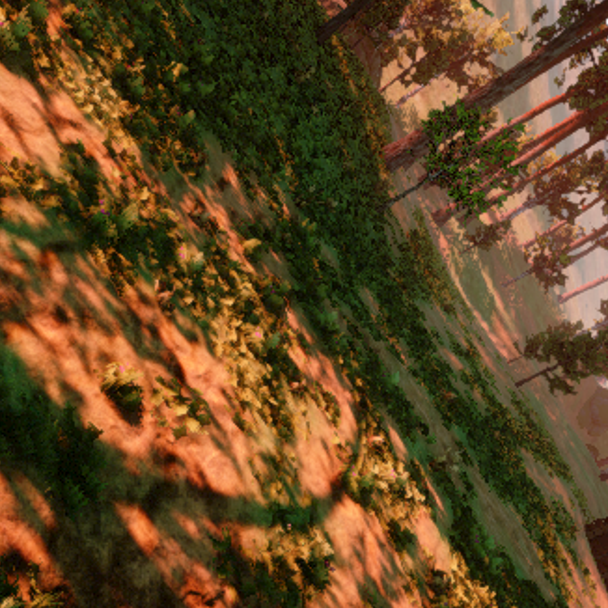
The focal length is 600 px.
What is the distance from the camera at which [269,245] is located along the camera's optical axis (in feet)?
42.3

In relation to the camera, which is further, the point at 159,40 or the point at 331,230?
the point at 331,230

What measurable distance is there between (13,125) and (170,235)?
107 inches

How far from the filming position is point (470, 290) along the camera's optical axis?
45316 millimetres

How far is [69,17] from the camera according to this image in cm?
992

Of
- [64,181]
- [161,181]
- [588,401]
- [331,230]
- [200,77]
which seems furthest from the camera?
[588,401]

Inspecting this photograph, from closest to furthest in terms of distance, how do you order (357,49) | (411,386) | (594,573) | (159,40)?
(159,40) → (411,386) → (594,573) → (357,49)

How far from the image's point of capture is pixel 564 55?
34001 millimetres

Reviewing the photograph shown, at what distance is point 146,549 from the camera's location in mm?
5186

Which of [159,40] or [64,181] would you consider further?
[159,40]

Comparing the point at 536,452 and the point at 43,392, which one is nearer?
the point at 43,392

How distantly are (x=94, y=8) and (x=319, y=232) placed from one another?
8.60 metres

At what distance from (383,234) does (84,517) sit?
20.8m

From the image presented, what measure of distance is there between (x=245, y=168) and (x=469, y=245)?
37482mm

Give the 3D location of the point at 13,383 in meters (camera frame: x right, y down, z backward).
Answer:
(-2.56, 0.70, -4.86)

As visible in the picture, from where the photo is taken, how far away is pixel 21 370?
502 cm

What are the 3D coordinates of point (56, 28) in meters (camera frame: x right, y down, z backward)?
(-4.03, -4.44, -9.40)

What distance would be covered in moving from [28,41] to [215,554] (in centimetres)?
756

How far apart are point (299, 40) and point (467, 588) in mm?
19213

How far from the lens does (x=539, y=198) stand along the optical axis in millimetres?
57514

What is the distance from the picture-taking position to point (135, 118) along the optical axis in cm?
1050

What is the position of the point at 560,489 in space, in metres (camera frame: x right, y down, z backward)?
(10.11, 7.63, -25.89)

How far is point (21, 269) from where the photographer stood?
578 cm
